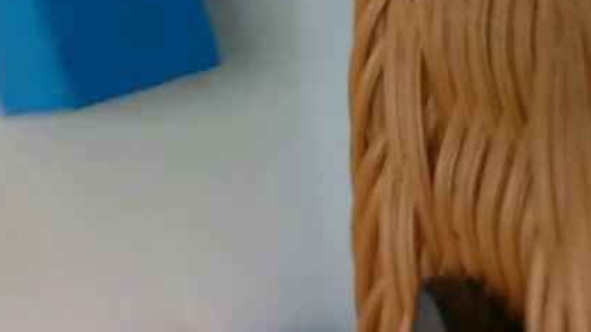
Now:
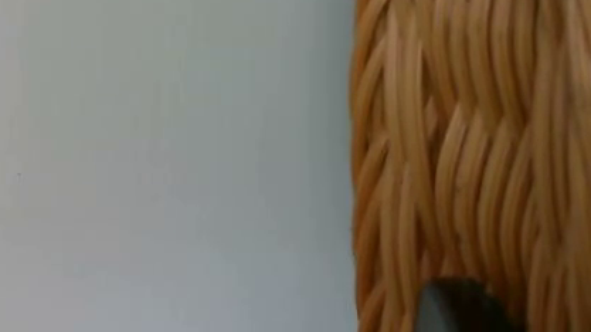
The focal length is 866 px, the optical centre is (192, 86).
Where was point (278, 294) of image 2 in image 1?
out of view
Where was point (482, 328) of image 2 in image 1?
on the gripper
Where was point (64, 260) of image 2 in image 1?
out of view
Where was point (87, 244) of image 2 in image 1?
out of view
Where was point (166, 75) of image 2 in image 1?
out of view
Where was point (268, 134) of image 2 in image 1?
out of view
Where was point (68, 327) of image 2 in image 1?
out of view
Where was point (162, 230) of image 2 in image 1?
out of view
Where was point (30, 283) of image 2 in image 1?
out of view
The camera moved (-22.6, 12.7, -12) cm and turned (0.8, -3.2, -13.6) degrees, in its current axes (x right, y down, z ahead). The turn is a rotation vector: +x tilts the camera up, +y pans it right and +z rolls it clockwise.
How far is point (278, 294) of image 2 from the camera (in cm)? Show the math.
Same point in image 1: out of view, so can't triangulate
Estimated depth: about 29.4 cm
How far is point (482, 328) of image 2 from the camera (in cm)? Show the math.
Same point in image 1: it moves with the camera, so can't triangulate
Estimated depth: about 9.9 cm
